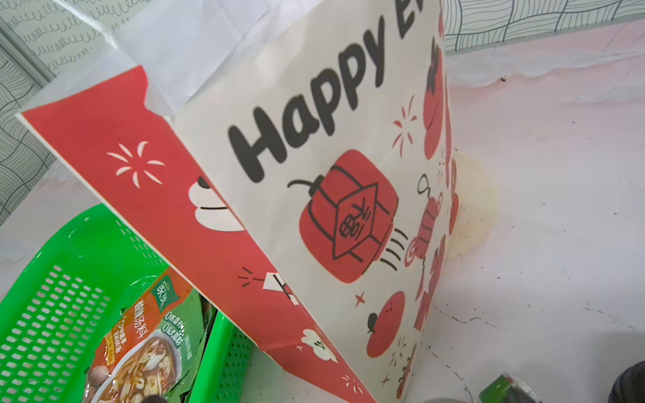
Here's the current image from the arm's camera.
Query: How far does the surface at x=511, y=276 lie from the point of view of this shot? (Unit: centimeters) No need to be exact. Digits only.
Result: 30
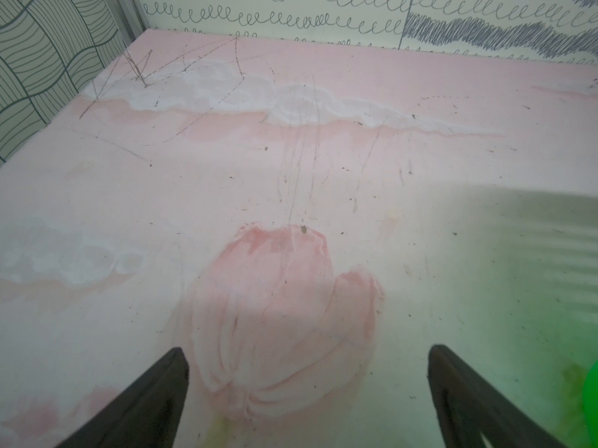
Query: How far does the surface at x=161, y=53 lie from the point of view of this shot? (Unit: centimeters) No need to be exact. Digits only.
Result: 32
